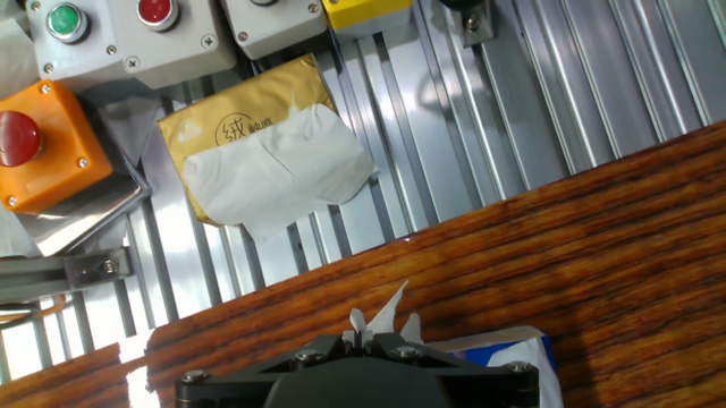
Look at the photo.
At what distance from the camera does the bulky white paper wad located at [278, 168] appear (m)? I'd say 0.39 m.
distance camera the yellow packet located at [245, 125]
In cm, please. The camera is 39 cm from the yellow packet located at [245, 125].
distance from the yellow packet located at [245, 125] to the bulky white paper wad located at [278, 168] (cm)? roughly 4 cm
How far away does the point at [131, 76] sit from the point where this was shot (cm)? 42 cm from the camera.
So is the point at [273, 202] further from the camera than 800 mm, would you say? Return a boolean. False
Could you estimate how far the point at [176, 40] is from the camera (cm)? The depth is 38 cm.
